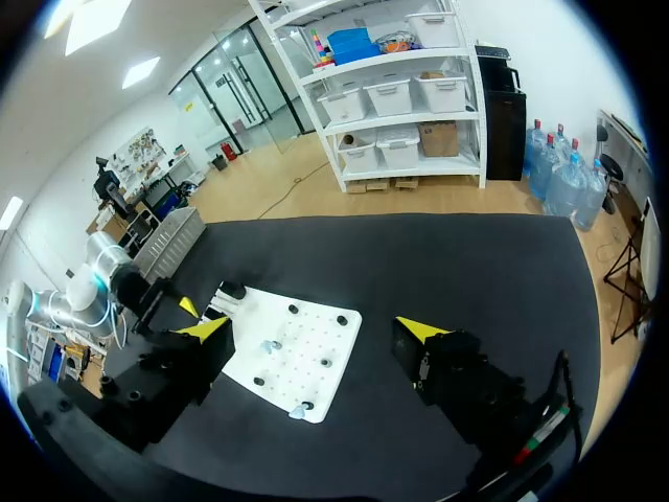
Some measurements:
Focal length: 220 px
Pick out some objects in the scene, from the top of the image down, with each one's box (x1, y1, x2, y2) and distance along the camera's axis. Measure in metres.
- white storage bin: [364, 73, 412, 116]; 1.072 m
- white storage bin: [414, 74, 466, 113]; 0.889 m
- white storage bin: [318, 82, 368, 122]; 1.239 m
- white metal shelf: [324, 104, 480, 135]; 1.080 m
- cardboard box: [419, 121, 459, 157]; 1.303 m
- white storage bin: [376, 124, 420, 169]; 1.338 m
- white storage bin: [338, 133, 380, 173]; 1.528 m
- white metal shelf: [342, 147, 480, 181]; 1.290 m
- cardboard box: [395, 177, 419, 189]; 1.548 m
- cardboard box: [366, 178, 390, 191]; 1.651 m
- cardboard box: [347, 181, 367, 193]; 1.758 m
- grey plastic basket: [134, 207, 206, 283]; 0.517 m
- white perforated board: [210, 288, 362, 424]; 0.275 m
- light blue plastic piece: [289, 404, 307, 419]; 0.190 m

